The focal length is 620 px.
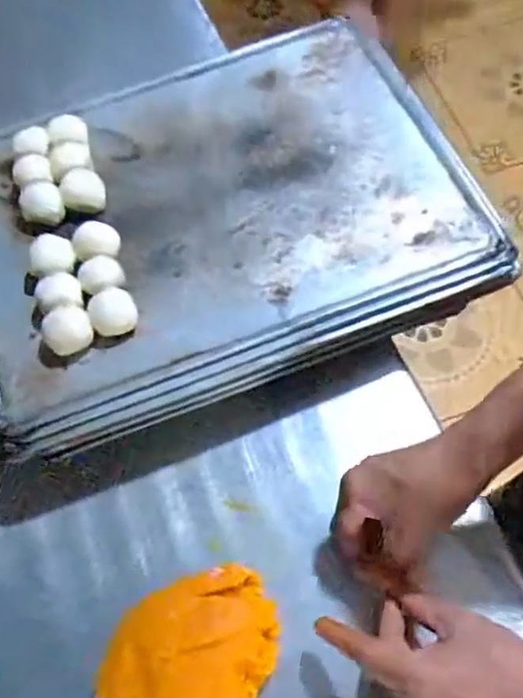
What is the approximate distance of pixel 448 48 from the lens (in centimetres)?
174.5

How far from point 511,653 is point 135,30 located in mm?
1080

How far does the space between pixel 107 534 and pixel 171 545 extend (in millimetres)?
57

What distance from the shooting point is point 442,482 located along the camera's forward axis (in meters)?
0.405

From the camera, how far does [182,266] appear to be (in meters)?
0.561

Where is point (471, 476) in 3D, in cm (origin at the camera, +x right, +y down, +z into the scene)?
(13.5, 8.2, 39.3)

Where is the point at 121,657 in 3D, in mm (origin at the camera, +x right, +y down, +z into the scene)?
(-103, 227, 450)

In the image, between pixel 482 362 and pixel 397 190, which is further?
pixel 482 362

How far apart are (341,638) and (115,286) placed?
330 mm

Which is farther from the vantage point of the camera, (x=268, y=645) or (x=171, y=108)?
(x=171, y=108)

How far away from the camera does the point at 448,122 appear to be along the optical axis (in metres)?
1.656

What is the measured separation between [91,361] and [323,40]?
0.417 metres

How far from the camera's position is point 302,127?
24.59 inches

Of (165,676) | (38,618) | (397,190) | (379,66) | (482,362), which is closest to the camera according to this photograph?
(165,676)

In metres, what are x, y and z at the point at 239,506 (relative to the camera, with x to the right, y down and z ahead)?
(-0.019, 0.136, 0.530)

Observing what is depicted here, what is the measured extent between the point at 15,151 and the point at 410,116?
0.376m

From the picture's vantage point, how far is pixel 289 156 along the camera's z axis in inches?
24.12

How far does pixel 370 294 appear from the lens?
0.529m

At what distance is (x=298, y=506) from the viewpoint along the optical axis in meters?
0.523

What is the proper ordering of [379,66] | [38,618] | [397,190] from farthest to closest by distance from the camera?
1. [379,66]
2. [397,190]
3. [38,618]

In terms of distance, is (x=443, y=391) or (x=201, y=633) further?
(x=443, y=391)

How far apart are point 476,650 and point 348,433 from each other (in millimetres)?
209

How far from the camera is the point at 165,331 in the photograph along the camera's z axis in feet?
1.741
